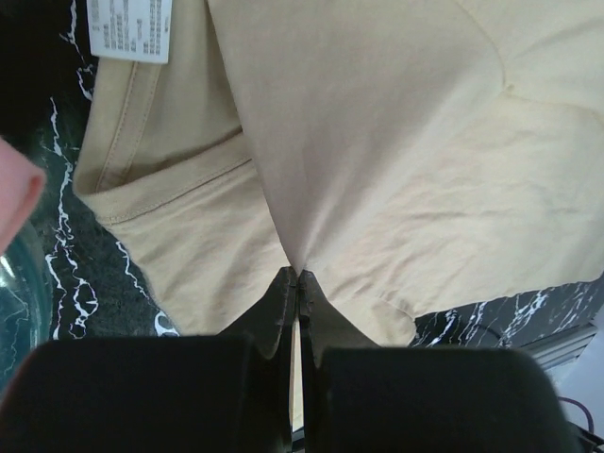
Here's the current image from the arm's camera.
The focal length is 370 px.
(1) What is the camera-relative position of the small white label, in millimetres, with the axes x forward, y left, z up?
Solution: [147, 71, 81]
